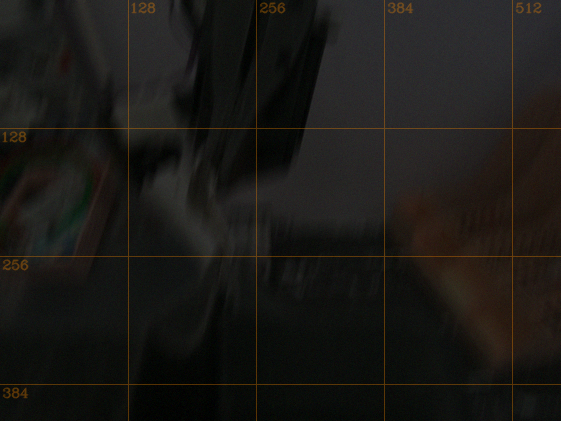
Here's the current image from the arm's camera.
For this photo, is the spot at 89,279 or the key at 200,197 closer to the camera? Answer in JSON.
{"result": "key at 200,197"}
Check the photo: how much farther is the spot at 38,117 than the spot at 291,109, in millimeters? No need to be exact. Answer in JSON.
{"result_mm": 982}
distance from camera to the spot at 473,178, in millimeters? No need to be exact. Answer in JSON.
{"result_mm": 846}
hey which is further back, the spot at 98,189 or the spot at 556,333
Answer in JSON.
{"result": "spot at 98,189"}
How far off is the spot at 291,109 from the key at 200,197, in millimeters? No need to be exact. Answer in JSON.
{"result_mm": 87}
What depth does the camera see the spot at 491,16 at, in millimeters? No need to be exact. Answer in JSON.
{"result_mm": 645}
